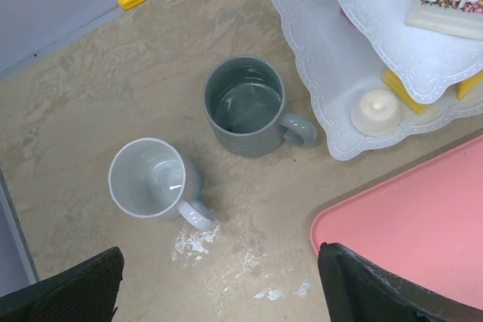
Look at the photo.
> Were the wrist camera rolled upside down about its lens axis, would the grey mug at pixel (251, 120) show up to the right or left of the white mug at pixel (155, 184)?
left
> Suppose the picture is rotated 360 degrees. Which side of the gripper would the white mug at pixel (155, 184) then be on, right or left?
left
